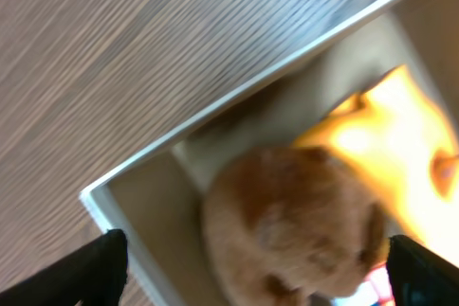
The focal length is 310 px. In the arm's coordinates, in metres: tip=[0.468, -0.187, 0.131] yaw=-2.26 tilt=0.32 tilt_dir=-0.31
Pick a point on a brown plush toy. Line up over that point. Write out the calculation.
Brown plush toy: pixel (293, 216)
Where the gripper would land: (270, 194)
Offset right in the image: about 0.011 m
Offset up in the image: about -0.008 m
Image right, in the arm's axes = (cos(yaw), sin(yaw)) = (cos(-2.26), sin(-2.26)) = (-0.636, -0.772)
Image up, in the arm's axes = (-sin(yaw), cos(yaw)) = (0.772, -0.636)
Move = offset right * image right + offset up * image up = 0.011 * (-0.636, -0.772) + (-0.008) * (0.772, -0.636) = (-0.013, -0.003) m
New position = tip + move = (0.468, -0.187) + (-0.013, -0.003) = (0.455, -0.190) m
Length of the move = sqrt((-0.013)^2 + (-0.003)^2) = 0.013 m
Lined up already (within 0.02 m)? 0.013 < 0.02, so yes
